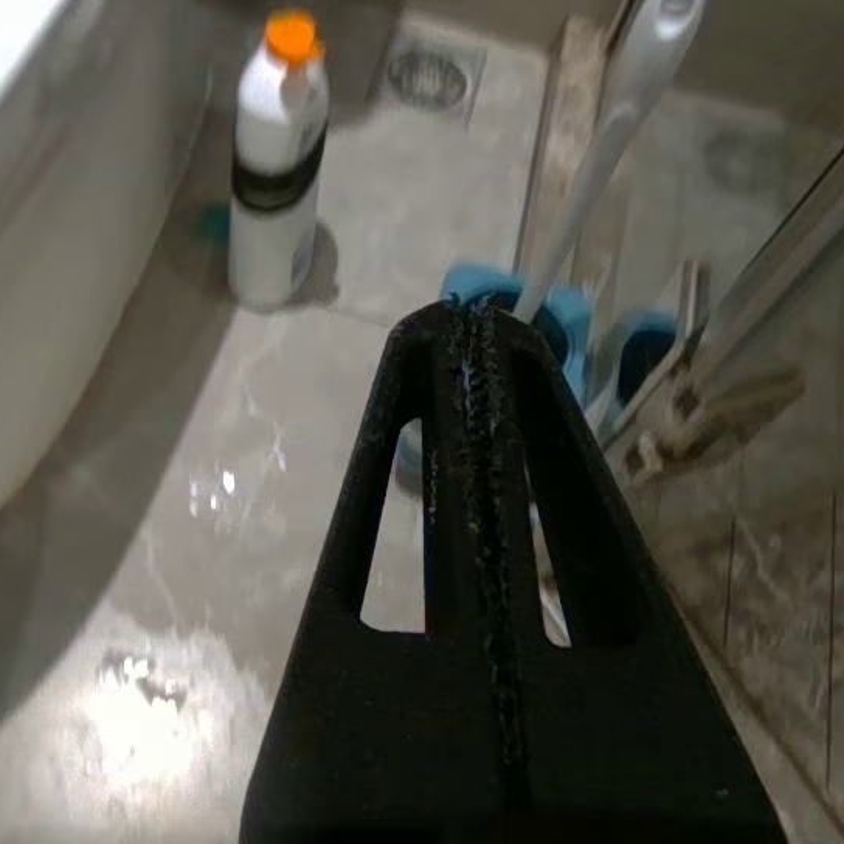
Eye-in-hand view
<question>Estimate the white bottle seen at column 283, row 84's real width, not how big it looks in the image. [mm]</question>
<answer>60 mm</answer>
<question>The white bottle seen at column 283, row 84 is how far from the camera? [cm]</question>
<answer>62.8 cm</answer>
